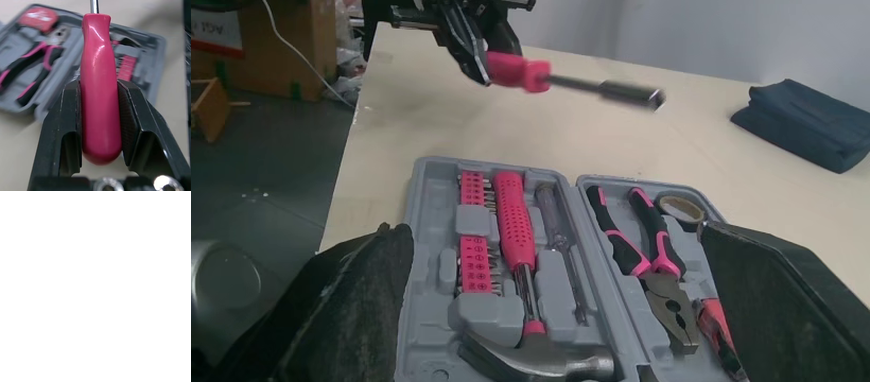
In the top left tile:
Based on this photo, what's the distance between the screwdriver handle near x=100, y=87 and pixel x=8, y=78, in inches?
approx. 6.3 inches

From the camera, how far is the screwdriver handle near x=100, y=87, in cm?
approx. 8.0 centimeters

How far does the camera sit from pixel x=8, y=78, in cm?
approx. 19.3 centimeters

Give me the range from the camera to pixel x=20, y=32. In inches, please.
approx. 9.5 inches

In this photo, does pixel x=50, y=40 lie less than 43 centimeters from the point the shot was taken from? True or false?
true

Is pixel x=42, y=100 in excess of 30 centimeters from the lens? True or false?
false

